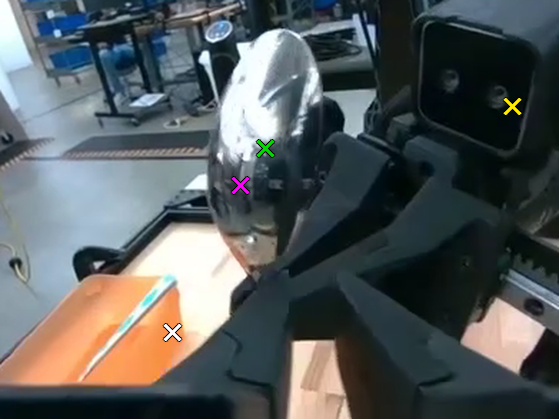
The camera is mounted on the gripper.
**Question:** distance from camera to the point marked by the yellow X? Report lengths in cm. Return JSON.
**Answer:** {"answer_cm": 15.5}

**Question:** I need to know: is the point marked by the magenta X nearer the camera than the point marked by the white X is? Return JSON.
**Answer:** {"answer": true}

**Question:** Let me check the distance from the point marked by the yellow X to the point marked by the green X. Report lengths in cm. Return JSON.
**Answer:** {"answer_cm": 8.4}

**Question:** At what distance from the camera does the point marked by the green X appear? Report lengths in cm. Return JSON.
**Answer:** {"answer_cm": 16.4}

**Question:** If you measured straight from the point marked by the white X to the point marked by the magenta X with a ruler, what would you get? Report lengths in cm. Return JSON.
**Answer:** {"answer_cm": 37.4}

